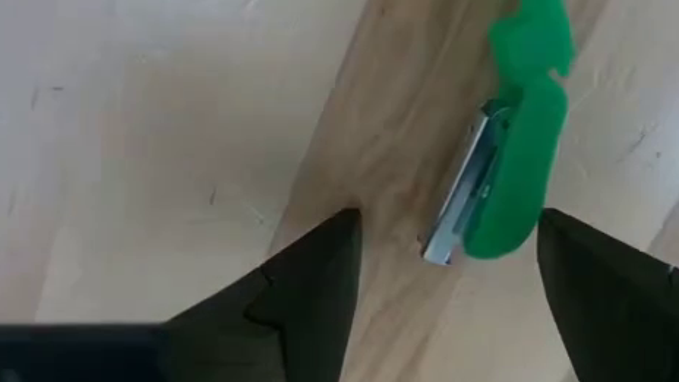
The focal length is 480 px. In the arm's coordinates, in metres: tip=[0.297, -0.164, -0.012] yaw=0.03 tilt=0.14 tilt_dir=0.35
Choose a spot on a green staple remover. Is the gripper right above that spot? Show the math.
Green staple remover: pixel (488, 218)
Going straight down, the gripper lands at: (452, 228)
Offset right in the picture ~ 0.005 m
Offset up in the picture ~ 0.007 m
Picture right, in the arm's axes = (cos(yaw), sin(yaw)) = (cos(0.03), sin(0.03)) = (1.000, 0.030)
Picture up, in the arm's axes = (-sin(yaw), cos(yaw)) = (-0.030, 1.000)
Move = offset right * picture right + offset up * picture up = 0.005 * (1.000, 0.030) + 0.007 * (-0.030, 1.000) = (0.005, 0.007) m
Target = tip + move = (0.297, -0.164) + (0.005, 0.007) = (0.302, -0.157) m
Length of the move = sqrt(0.005**2 + 0.007**2) = 0.009 m
Lined up (within 0.02 m)? 0.009 < 0.02, so yes
